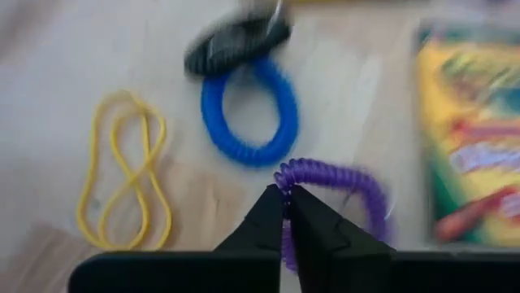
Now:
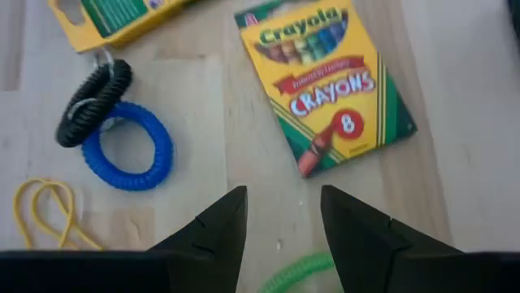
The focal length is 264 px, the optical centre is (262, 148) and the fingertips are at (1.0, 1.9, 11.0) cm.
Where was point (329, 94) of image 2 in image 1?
[499, 163]
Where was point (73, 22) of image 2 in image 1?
out of view
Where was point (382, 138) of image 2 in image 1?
out of view
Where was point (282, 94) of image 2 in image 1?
[444, 138]
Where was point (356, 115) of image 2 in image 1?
out of view
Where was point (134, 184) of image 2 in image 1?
[243, 155]
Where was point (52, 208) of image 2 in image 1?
[133, 137]
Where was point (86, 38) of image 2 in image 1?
out of view
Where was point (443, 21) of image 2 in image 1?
out of view
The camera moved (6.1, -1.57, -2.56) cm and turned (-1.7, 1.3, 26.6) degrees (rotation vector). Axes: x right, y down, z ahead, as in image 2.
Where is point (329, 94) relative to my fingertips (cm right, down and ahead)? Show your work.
Same point in image 1: (499, 163)
Lens distortion: small
With the camera's turn undone = (499, 163) rotated by (1.7, -1.3, -26.6) degrees = (470, 50)
Disparity in x = 470 - 329 = 141 px
Pixels from centre = 470 - 262 = 208 px
Depth = (focal length * move right - pixels from centre * move ahead) / disparity = (264 * 6.1 - 208 * (-2.56)) / 141 = (1610.4 - (-532.48)) / 141 = 2142.88 / 141 = 15.2 cm
Right of the camera = (x - centre x) * depth / focal length = (329 - 262) * 15.2 / 264 = 3.9 cm
Down from the camera = (y - centre y) * depth / focal length = (94 - 148) * 15.2 / 264 = -3.1 cm
From the fingertips = (right, down, depth) - fingertips = (3.9, -3.1, 15.2) - (1.0, 1.9, 11.0) = (2.9, -5.0, 4.2) cm
Between the fingers? no
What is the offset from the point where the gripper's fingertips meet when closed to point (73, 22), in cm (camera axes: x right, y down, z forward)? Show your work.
Same point in image 1: out of view, so can't triangulate
Estimated depth ~ 16.0 cm
Right of the camera ~ -11.6 cm
Down from the camera ~ -7.8 cm
From the fingertips = (right, down, depth) - fingertips = (-11.6, -7.8, 16.0) - (1.0, 1.9, 11.0) = (-12.6, -9.7, 5.0) cm
Between the fingers? no
